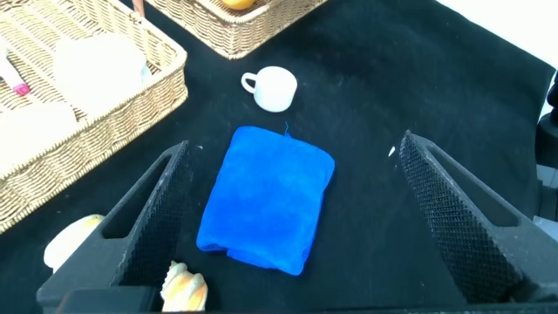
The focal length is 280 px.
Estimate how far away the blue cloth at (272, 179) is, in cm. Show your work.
Actual size: about 15.3 cm
Opposite edges: (247, 263), (286, 133)
Size in pixels = sqrt((286 - 247)^2 + (263 - 133)^2) = 136 px
Distance from the camera = focal length * actual size / size in pixels = 280 * 15.3 / 136 = 31.5 cm
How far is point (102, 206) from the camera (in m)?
0.289
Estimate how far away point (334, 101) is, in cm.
43.3
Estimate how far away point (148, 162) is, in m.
0.324
